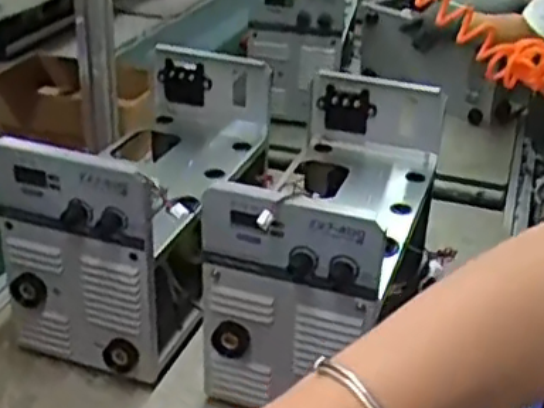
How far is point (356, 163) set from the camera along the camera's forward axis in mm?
1045

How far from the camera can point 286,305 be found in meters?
0.79

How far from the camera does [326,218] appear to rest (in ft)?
2.38

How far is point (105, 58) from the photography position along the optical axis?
1.18m

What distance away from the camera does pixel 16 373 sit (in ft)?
3.05

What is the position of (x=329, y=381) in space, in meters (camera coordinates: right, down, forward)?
(0.022, 0.069, 0.308)

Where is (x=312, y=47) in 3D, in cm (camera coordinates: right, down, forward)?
(7.8, -30.2, 152.3)

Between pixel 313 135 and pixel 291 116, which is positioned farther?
pixel 291 116

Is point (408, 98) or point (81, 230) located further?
point (408, 98)

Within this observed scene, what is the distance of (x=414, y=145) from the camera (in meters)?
1.09

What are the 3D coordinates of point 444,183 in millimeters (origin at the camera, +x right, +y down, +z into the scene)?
(318, -38, 1453)

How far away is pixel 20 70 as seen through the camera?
4.439 feet

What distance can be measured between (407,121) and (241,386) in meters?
0.44

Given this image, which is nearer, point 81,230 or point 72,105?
point 81,230

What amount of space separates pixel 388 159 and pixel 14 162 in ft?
1.60

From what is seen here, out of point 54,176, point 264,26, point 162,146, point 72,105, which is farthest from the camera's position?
point 264,26

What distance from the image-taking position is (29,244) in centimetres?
87.1

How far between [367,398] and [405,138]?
2.688 ft

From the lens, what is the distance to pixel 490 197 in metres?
1.44

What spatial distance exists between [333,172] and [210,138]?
0.663ft

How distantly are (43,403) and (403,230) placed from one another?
457 millimetres

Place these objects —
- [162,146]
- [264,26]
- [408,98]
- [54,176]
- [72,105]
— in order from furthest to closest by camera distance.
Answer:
1. [264,26]
2. [72,105]
3. [162,146]
4. [408,98]
5. [54,176]

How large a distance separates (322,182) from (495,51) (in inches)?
17.15
